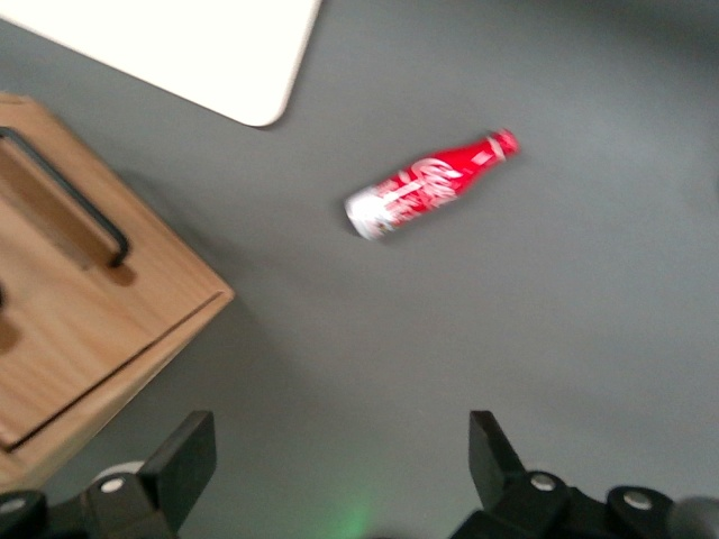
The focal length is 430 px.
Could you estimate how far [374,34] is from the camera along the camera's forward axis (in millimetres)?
460

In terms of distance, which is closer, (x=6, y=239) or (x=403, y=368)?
(x=6, y=239)

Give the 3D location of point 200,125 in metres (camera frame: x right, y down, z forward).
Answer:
(-0.195, -0.172, 0.511)

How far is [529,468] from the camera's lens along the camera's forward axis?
0.608 m

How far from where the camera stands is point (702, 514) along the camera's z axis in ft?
0.378

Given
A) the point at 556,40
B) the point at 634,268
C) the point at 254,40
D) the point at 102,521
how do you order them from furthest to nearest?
the point at 634,268
the point at 254,40
the point at 556,40
the point at 102,521

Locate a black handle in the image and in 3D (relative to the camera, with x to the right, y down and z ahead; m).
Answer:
(75,193), at (-0.280, -0.074, 0.416)

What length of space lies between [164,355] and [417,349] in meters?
0.305

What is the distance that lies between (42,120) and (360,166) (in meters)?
0.377

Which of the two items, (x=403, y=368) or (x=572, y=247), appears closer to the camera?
(x=572, y=247)

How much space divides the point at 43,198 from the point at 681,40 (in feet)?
2.131

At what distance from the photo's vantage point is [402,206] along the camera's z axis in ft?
1.542

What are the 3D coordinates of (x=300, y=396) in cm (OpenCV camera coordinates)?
(-9.0, 17.9, 61.1)

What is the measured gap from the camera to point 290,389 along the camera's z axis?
1.998 ft

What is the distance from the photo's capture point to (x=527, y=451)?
23.58 inches

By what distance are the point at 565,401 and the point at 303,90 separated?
1.674ft

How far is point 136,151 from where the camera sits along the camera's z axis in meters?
0.530

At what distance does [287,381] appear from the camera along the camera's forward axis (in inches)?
23.85
